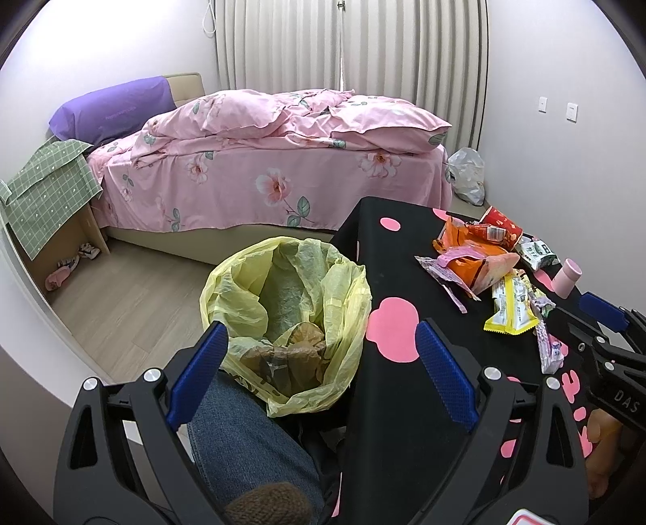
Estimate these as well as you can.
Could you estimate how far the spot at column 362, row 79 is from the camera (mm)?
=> 1819 mm
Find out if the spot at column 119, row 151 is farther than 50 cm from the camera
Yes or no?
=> yes
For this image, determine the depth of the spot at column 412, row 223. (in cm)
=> 44 cm
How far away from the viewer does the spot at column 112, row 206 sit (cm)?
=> 101 cm
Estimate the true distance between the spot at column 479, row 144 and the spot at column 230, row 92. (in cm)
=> 220 cm
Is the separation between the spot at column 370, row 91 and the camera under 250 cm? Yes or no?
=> yes
